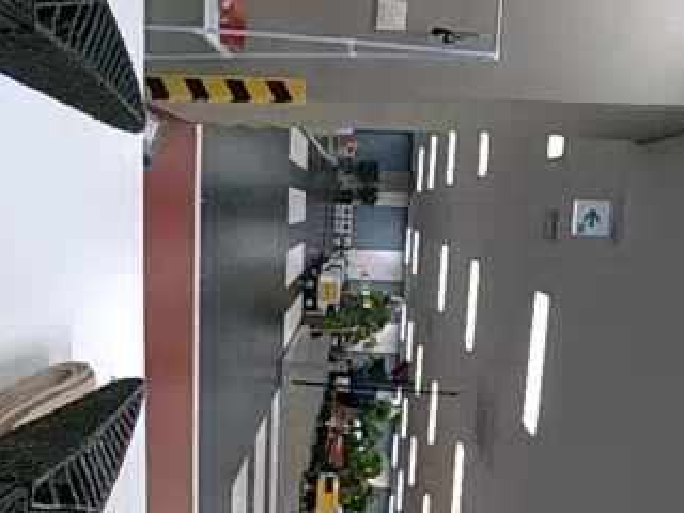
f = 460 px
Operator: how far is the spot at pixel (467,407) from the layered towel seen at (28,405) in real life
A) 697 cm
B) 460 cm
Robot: A)
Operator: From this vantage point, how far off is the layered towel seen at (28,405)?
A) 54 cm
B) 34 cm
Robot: B)
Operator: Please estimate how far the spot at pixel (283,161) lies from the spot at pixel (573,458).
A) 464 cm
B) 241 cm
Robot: A)
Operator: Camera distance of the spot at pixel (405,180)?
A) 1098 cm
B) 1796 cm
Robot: A)
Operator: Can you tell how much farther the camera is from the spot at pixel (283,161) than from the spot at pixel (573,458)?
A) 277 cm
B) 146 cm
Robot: A)
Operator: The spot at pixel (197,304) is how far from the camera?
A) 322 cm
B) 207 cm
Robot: A)
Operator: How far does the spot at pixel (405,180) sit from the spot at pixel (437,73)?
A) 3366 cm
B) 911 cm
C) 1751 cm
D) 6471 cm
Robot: B)
